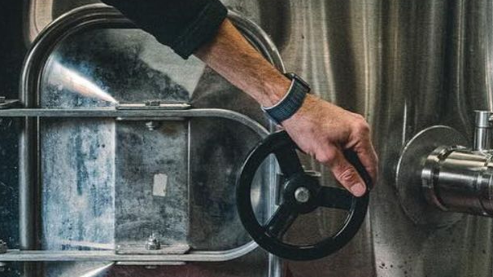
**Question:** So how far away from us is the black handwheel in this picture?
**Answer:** 200 centimeters.

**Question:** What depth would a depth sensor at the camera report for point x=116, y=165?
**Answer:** 207 centimeters.

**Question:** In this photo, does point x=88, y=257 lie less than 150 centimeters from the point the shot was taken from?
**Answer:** No.

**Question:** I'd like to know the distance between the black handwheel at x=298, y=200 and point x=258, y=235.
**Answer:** 7 centimeters.

